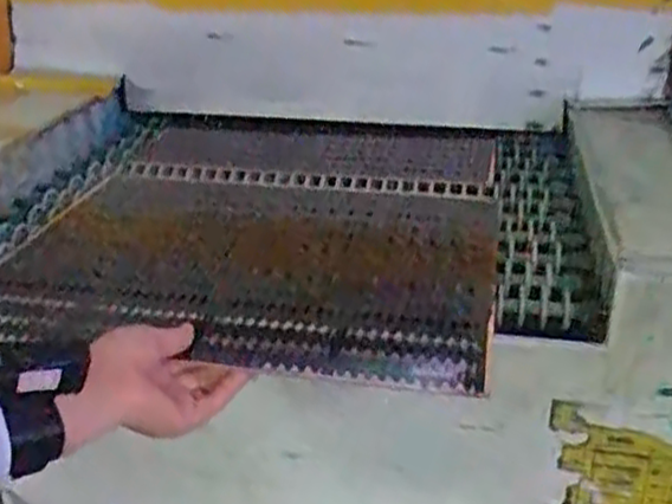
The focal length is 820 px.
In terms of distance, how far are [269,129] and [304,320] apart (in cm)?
50.6

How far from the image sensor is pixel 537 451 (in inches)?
28.63

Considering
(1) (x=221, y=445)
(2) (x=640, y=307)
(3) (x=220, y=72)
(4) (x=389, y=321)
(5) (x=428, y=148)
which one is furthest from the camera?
(3) (x=220, y=72)

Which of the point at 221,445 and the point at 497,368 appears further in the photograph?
the point at 221,445

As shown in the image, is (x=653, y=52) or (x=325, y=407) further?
(x=653, y=52)

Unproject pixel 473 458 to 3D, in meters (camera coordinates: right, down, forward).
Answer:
(0.125, 0.188, 0.751)

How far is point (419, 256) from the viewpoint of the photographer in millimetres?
891

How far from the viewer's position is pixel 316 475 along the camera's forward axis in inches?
31.56

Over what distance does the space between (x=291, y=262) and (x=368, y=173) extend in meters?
0.226

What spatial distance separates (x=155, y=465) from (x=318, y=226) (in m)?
0.322

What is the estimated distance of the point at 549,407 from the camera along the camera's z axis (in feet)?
2.312

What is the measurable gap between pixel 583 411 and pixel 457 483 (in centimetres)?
14.6

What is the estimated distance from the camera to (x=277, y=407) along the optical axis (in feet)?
2.573

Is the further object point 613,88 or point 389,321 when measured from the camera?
point 613,88

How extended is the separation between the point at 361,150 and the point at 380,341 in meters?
0.464

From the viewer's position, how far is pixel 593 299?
0.751 m

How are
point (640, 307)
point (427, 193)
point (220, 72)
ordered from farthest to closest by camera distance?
point (220, 72) → point (427, 193) → point (640, 307)

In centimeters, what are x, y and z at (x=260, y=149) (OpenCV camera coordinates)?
(-10.7, -14.6, 117.1)

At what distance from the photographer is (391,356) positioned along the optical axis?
26.96 inches

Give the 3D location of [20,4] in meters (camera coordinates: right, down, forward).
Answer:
(-0.518, -0.407, 1.338)

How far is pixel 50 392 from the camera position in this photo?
50.3 cm

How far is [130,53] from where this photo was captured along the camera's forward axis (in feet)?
4.582

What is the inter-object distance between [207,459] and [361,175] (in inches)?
16.58
